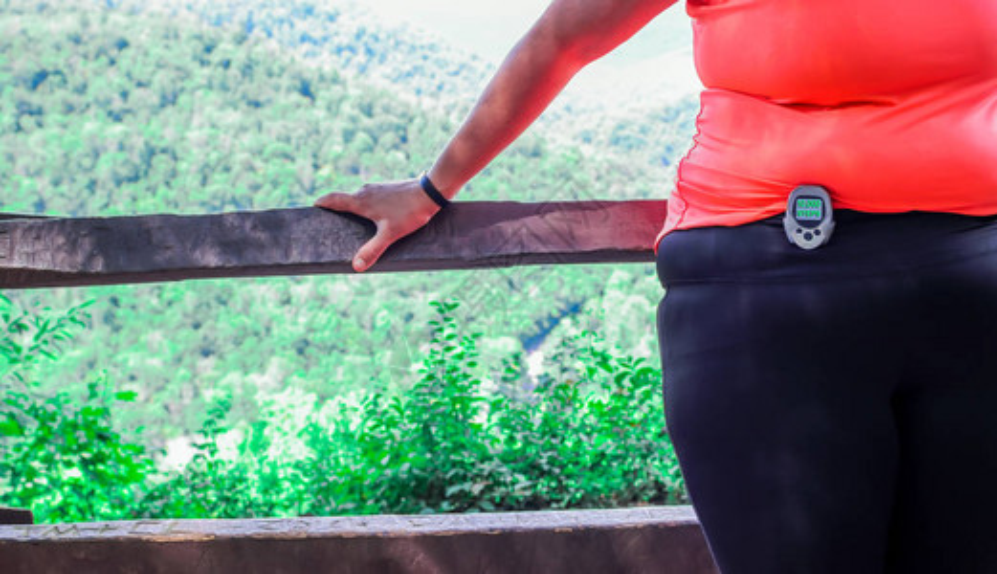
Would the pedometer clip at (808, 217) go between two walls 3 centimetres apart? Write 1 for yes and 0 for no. 0
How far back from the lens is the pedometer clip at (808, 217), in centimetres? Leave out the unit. 176
